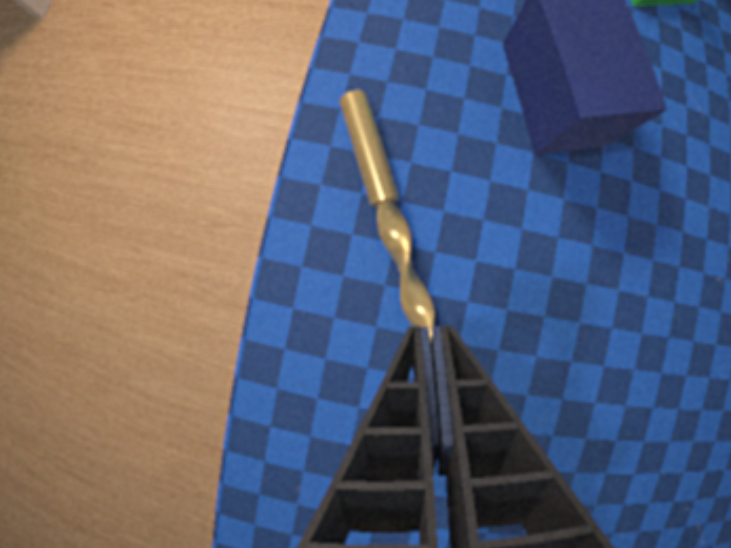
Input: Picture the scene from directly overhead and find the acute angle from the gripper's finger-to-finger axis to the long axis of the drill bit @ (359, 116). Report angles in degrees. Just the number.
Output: 74
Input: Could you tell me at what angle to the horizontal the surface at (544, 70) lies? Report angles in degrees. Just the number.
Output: 90
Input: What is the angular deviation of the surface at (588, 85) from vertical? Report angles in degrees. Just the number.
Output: 90
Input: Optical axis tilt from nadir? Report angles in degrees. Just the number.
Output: 2
